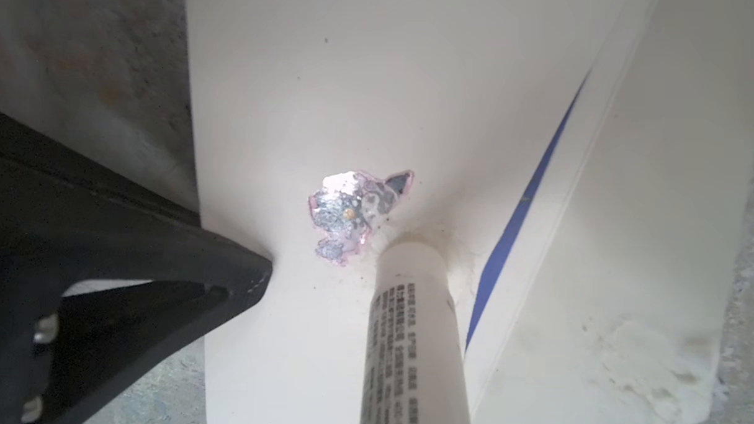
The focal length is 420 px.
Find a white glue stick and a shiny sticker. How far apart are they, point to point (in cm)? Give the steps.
White glue stick: at (411, 336), depth: about 9.8 cm
Shiny sticker: at (355, 213), depth: about 13.2 cm
Gap across the image: about 3.2 cm
Depth gap = 13.2 - 9.8 = 3.4 cm
Distance = sqrt(gap across the image^2 + depth gap^2) = sqrt(3.2^2 + 3.4^2) = 4.7 cm
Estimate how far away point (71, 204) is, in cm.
7.9
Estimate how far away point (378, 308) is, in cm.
11.2
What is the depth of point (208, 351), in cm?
16.4
